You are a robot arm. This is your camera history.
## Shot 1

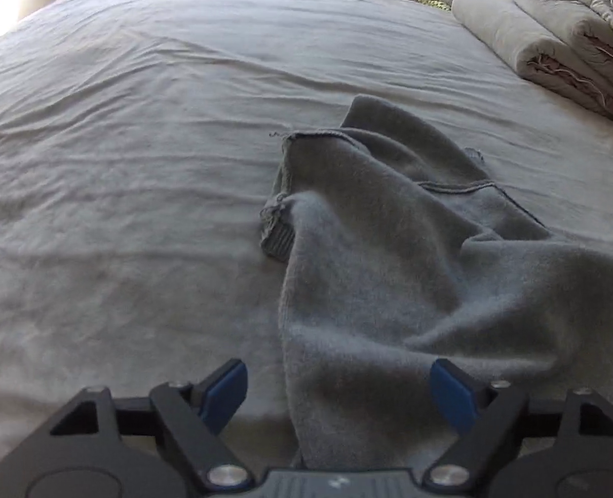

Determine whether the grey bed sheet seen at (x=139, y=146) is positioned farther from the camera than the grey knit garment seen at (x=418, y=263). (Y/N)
Y.
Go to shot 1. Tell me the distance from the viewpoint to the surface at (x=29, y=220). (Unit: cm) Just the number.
23.9
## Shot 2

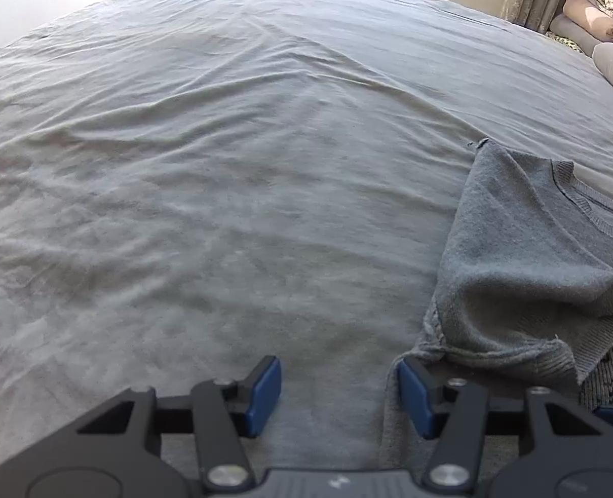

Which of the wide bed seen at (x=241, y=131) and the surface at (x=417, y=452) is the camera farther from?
wide bed seen at (x=241, y=131)
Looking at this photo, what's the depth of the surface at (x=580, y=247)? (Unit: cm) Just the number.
21.7
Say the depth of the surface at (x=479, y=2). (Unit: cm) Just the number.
170.9
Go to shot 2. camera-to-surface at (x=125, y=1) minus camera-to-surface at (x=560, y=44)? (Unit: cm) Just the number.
-28.8
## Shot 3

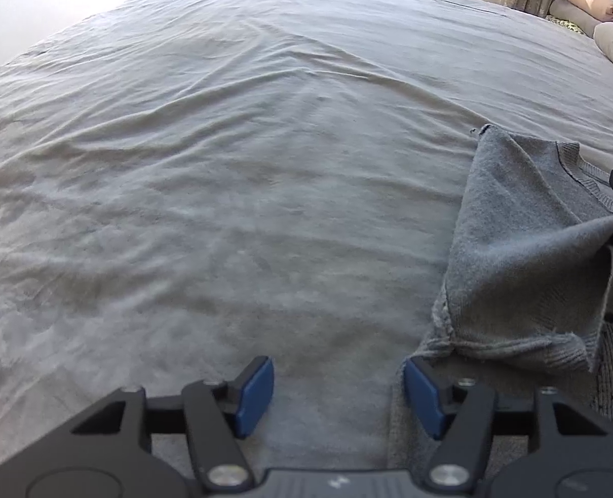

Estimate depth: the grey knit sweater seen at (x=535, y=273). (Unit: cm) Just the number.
16.7
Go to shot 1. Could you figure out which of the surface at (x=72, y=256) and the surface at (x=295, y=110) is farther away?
surface at (x=295, y=110)
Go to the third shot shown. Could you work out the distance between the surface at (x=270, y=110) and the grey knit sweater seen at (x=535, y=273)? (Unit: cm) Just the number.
24.4
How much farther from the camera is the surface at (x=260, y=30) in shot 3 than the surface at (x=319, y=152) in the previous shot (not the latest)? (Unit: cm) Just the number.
21.4
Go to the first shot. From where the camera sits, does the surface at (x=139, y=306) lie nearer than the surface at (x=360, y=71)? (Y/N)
Y.
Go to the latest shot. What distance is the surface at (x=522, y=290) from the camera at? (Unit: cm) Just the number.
16.8
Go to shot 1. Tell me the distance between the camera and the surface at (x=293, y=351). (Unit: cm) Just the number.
16.8
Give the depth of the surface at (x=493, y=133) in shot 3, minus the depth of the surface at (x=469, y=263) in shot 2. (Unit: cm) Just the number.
7.6
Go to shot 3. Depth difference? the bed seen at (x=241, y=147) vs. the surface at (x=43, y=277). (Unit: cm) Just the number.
8.4
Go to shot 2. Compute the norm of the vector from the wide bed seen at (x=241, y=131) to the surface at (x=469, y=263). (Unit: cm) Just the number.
19.6
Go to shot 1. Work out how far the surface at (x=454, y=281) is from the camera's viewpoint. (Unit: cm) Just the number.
21.5
